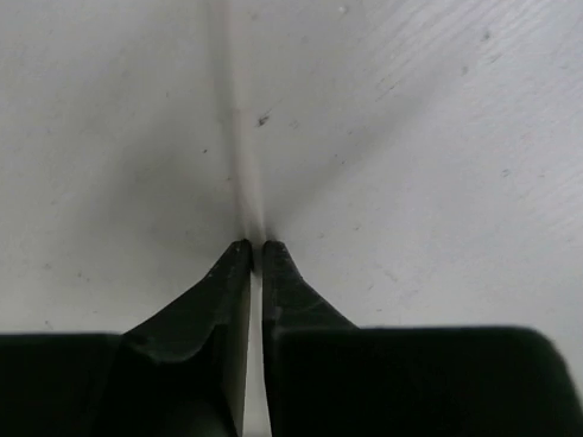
From the viewpoint of this photo, the spot at (x=437, y=127) is 12.7 centimetres away.
From where the picture was taken, the thin white chopstick at (x=235, y=133) is about 12.4 centimetres away.
The distance between the lens and the spot at (x=555, y=6) is 10.9 centimetres.
